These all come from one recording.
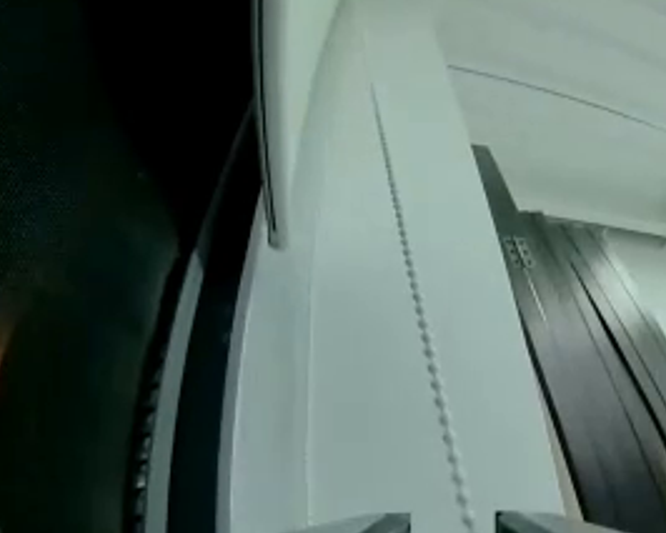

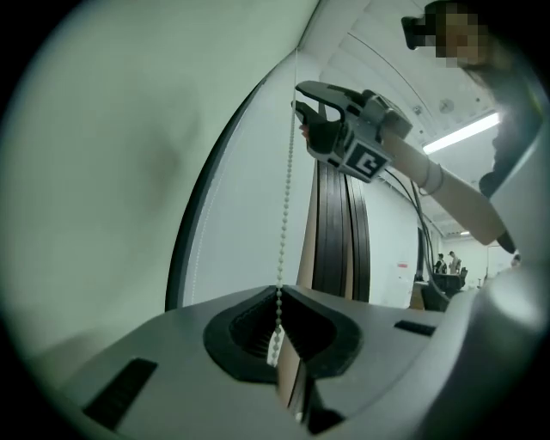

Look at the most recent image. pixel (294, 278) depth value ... 28.8 centimeters
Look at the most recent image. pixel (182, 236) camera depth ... 21.1 centimeters
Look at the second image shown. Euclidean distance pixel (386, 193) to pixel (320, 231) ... 292.7 centimeters
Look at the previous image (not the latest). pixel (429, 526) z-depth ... 21.2 centimeters
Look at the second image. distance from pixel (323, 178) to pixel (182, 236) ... 45.0 centimeters
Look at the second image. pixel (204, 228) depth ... 24.1 centimeters
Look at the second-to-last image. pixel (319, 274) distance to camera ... 34.1 centimeters
